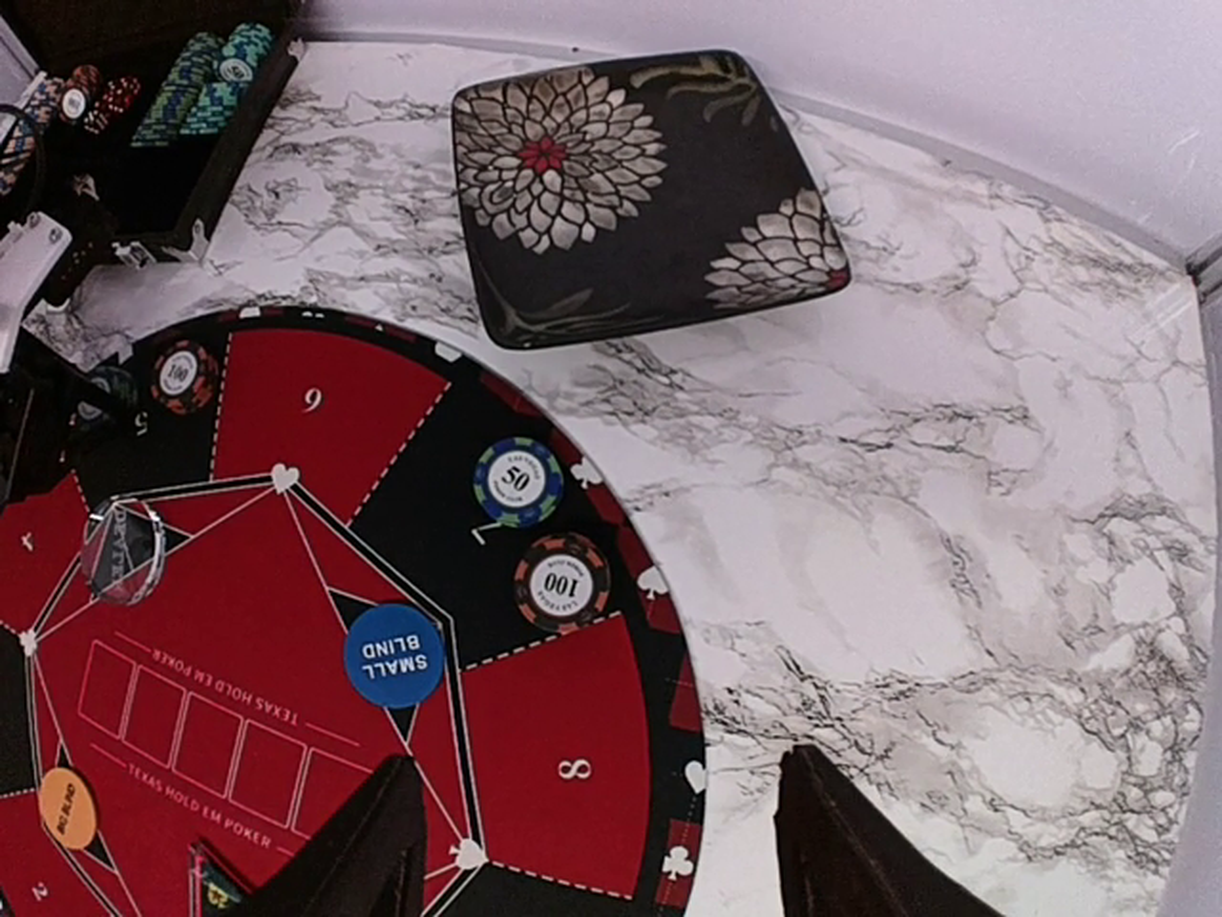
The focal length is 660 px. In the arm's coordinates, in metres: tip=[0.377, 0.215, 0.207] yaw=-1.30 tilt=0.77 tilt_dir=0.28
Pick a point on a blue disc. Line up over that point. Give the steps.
Blue disc: pixel (392, 648)
Going straight down, the gripper lands at: (603, 709)
Offset right in the image ≈ -0.096 m
Offset up in the image ≈ 0.026 m
Image right, in the arm's axes = (cos(yaw), sin(yaw)) = (cos(-1.30), sin(-1.30)) = (0.267, -0.964)
Image up, in the arm's axes = (-sin(yaw), cos(yaw)) = (0.964, 0.267)
Move = offset right × image right + offset up × image up = -0.096 × (0.267, -0.964) + 0.026 × (0.964, 0.267) = (-0.001, 0.099) m
New position = tip + move = (0.377, 0.215) + (-0.001, 0.099) = (0.376, 0.314) m
Length of the move = √((-0.001)² + 0.099²) = 0.099 m
Already lined up (within 0.02 m)? 0.099 ≥ 0.02, so no
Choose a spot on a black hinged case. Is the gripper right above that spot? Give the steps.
Black hinged case: pixel (163, 195)
Going straight down, the gripper lands at: (603, 709)
Offset right in the image ≈ -0.283 m
Offset up in the image ≈ 0.292 m
Image right, in the arm's axes = (cos(yaw), sin(yaw)) = (cos(-1.30), sin(-1.30)) = (0.267, -0.964)
Image up, in the arm's axes = (-sin(yaw), cos(yaw)) = (0.964, 0.267)
Move = offset right × image right + offset up × image up = -0.283 × (0.267, -0.964) + 0.292 × (0.964, 0.267) = (0.206, 0.351) m
New position = tip + move = (0.377, 0.215) + (0.206, 0.351) = (0.583, 0.566) m
Length of the move = √(0.206² + 0.351²) = 0.407 m
Lined up (within 0.02 m)? 0.407 ≥ 0.02, so no
